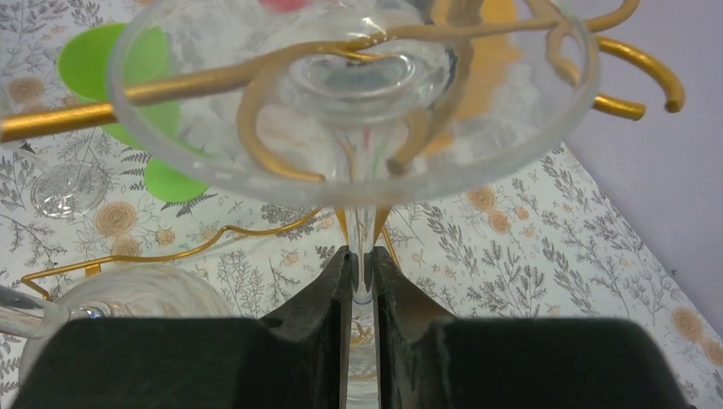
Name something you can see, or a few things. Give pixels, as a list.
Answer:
- clear wine glass (362, 256)
- gold ring hook (249, 123)

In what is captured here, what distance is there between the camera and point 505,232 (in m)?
0.463

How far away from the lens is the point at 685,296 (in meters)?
0.465

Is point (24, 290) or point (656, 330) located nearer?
point (24, 290)

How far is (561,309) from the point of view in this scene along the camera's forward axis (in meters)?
0.428

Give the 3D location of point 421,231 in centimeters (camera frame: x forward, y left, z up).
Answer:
(44.4, -6.8, -2.7)

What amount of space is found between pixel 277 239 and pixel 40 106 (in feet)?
1.077

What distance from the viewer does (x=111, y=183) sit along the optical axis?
1.333 ft

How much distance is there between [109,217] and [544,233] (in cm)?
51.0

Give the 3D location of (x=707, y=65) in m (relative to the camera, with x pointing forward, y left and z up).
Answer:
(0.373, -0.349, 0.147)

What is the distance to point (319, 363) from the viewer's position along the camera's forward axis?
5.7 centimetres

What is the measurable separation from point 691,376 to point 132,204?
65.8 centimetres

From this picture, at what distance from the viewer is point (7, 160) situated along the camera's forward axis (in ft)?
1.304

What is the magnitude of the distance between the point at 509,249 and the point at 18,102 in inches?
24.11

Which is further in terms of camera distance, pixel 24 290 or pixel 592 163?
pixel 592 163

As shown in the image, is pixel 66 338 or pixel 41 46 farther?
pixel 41 46

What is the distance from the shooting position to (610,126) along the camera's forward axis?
0.485 metres

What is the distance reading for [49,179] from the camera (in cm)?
39.5
